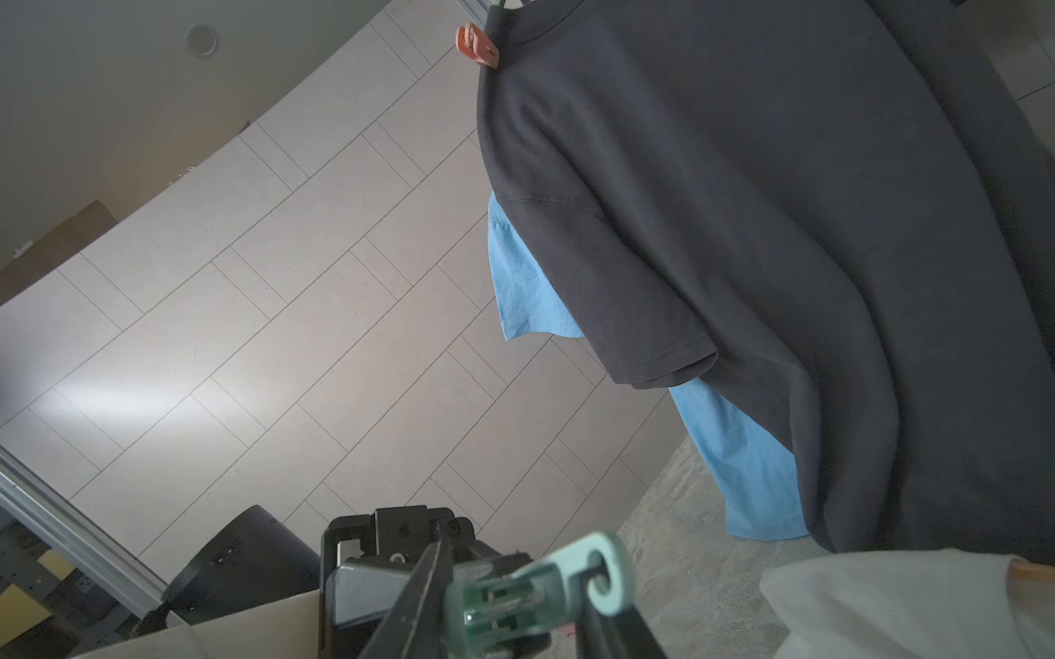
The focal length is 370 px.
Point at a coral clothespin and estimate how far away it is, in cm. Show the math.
Position in the image: (474, 44)
Edge pixels: (458, 28), (496, 66)
Span in the image = sqrt((496 - 458)^2 + (66 - 28)^2) = 54 px
Real span: about 4.1 cm
Depth = focal length * real span / span in the image = 370 * 4.1 / 54 = 28.1 cm
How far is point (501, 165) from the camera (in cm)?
34.6
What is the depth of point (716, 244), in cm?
32.9
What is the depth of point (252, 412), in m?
0.612
